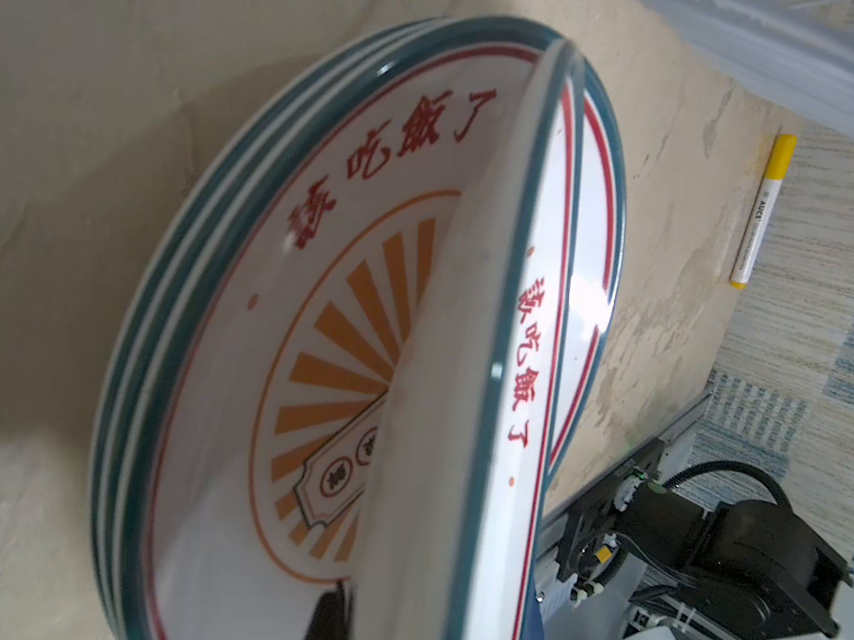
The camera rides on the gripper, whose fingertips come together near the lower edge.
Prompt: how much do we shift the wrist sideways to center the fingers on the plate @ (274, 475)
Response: 2.1 cm to the left

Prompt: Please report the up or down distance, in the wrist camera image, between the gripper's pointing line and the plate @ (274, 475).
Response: 0.3 cm up

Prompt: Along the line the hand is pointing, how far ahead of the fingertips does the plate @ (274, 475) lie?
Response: roughly 3.4 cm

